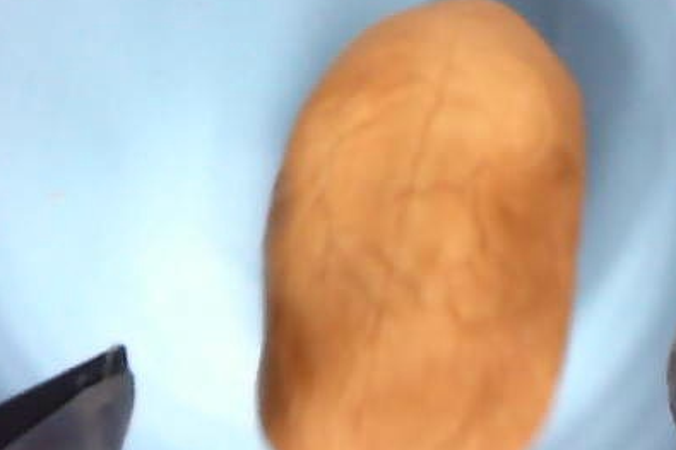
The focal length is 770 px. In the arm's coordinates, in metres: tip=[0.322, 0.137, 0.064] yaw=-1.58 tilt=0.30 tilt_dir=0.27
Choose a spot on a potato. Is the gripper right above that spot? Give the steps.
Potato: pixel (428, 255)
Spot straight below the gripper: (413, 403)
Gap right in the image: about 0.003 m
Gap up in the image: about 0.025 m
Image right, in the arm's axes = (cos(yaw), sin(yaw)) = (cos(-1.58), sin(-1.58)) = (-0.009, -1.000)
Image up, in the arm's axes = (-sin(yaw), cos(yaw)) = (1.000, -0.009)
Move = gap right * image right + gap up * image up = 0.003 * (-0.009, -1.000) + 0.025 * (1.000, -0.009) = (0.025, -0.003) m
New position = tip + move = (0.322, 0.137) + (0.025, -0.003) = (0.347, 0.134) m
Length of the move = sqrt(0.025^2 + (-0.003)^2) = 0.025 m
Lined up (within 0.02 m)? 0.025 >= 0.02, so no
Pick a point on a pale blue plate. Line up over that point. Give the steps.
Pale blue plate: pixel (52, 67)
Spot straight below the gripper: (413, 403)
Gap right in the image: about -0.080 m
Gap up in the image: about 0.057 m
Image right, in the arm's axes = (cos(yaw), sin(yaw)) = (cos(-1.58), sin(-1.58)) = (-0.009, -1.000)
Image up, in the arm's axes = (-sin(yaw), cos(yaw)) = (1.000, -0.009)
Move = gap right * image right + gap up * image up = -0.080 * (-0.009, -1.000) + 0.057 * (1.000, -0.009) = (0.058, 0.079) m
New position = tip + move = (0.322, 0.137) + (0.058, 0.079) = (0.380, 0.216) m
Length of the move = sqrt(0.058^2 + 0.079^2) = 0.098 m
Lined up before moving (within 0.02 m)? 0.098 >= 0.02, so no
